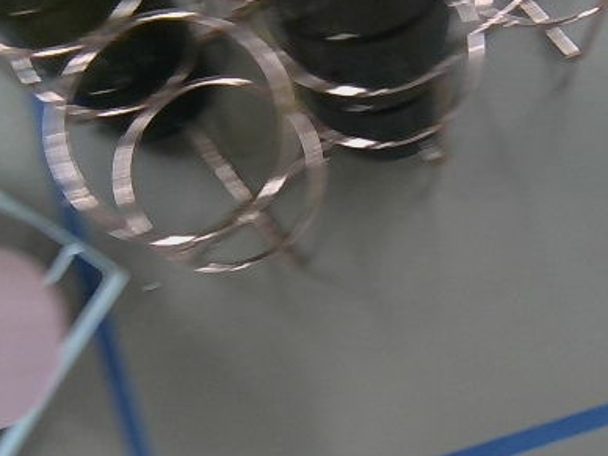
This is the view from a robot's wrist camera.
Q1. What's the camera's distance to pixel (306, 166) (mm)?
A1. 374

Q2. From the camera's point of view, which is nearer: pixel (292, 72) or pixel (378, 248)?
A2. pixel (292, 72)

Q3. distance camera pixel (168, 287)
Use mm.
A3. 377

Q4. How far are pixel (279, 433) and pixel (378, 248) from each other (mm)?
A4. 103

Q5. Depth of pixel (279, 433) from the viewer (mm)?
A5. 351

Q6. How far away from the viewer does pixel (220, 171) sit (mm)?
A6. 384

